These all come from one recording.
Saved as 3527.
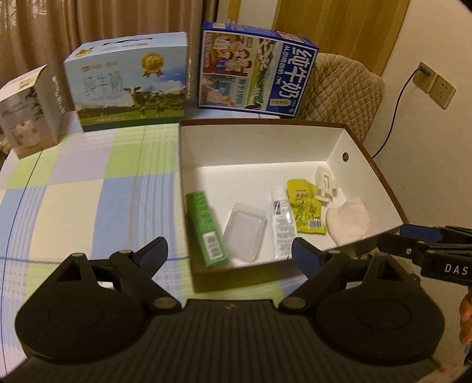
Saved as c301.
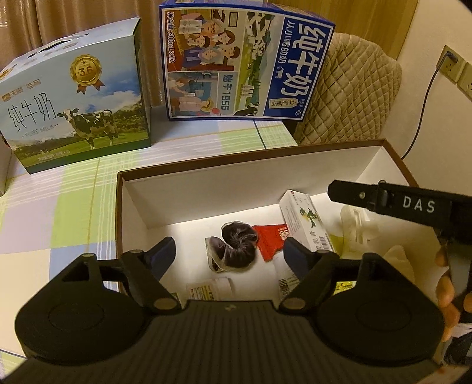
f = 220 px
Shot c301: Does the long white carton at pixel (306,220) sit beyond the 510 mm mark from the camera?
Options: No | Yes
No
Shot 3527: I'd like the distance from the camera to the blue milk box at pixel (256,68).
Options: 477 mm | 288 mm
477 mm
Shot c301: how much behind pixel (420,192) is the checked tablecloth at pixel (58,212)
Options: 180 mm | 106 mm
180 mm
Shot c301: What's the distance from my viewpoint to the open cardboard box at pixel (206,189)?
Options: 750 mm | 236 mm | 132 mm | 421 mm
236 mm
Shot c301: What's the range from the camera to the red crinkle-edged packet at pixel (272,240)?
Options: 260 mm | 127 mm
260 mm
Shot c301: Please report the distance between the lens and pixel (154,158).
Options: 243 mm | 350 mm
350 mm
